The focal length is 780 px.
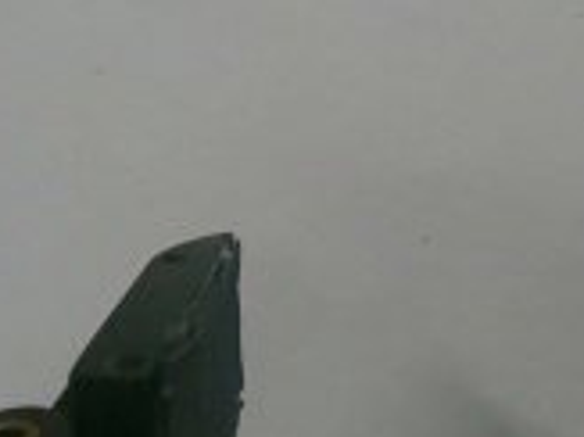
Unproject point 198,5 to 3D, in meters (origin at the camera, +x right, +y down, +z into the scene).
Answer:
(-0.023, -0.055, 0.206)

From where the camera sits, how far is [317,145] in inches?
6.74

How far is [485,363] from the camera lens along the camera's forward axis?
13.4cm

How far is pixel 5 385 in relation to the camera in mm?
140

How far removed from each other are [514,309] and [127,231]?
3.05 inches

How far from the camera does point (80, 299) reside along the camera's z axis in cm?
15.0

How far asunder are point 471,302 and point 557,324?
0.016 meters

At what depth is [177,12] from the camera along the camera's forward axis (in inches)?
8.04

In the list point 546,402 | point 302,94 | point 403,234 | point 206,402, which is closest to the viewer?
point 206,402

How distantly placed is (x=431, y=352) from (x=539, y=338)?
2.0cm

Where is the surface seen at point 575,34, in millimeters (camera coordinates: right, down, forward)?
(70, -45, 188)

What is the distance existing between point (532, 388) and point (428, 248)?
34 mm

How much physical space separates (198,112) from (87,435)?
12.1 cm

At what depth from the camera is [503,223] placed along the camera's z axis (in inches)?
6.02

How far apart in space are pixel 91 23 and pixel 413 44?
0.082 metres

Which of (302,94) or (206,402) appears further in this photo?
(302,94)

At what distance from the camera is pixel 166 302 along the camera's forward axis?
0.079 meters

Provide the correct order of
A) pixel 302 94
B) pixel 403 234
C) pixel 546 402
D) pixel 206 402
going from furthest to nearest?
1. pixel 302 94
2. pixel 403 234
3. pixel 546 402
4. pixel 206 402

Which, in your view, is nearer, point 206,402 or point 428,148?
point 206,402

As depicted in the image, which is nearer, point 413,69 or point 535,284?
point 535,284

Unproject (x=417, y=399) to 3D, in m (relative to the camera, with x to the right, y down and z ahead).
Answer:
(0.022, 0.031, 0.131)

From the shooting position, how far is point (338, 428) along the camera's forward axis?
0.129m

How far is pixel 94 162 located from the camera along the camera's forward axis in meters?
0.173
